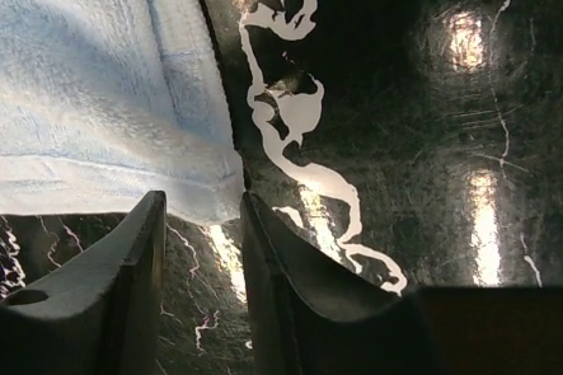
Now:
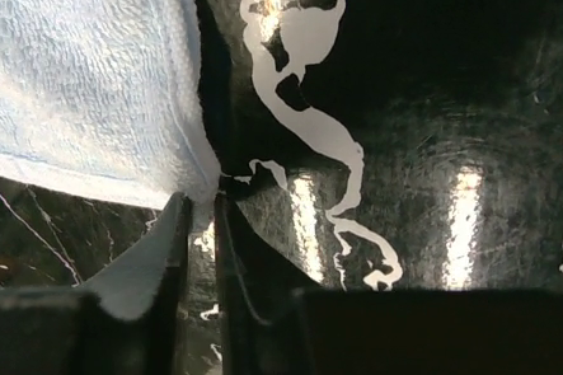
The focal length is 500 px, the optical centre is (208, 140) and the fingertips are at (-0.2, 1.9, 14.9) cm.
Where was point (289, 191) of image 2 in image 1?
[305, 228]
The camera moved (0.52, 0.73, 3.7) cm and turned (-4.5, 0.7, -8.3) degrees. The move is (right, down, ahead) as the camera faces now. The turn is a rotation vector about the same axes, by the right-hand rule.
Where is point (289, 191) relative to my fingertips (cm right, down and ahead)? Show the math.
Same point in image 1: (305, 228)
Lens distortion: small
Without the rotation = (305, 228) rotated by (4.5, -0.7, 8.3) degrees = (287, 200)
Disparity in y = 200 − 191 = 9 px, too small to triangulate
Estimated depth ≈ 14.0 cm
Right of the camera = (x − centre x) × depth / focal length = (289 − 208) × 14.0 / 500 = 2.3 cm
Down from the camera = (y − centre y) × depth / focal length = (191 − 140) × 14.0 / 500 = 1.4 cm
Offset = (right, down, depth) − fingertips = (2.3, 1.4, 14.0) − (-0.2, 1.9, 14.9) = (2.5, -0.5, -0.9) cm
Between the fingers? maybe
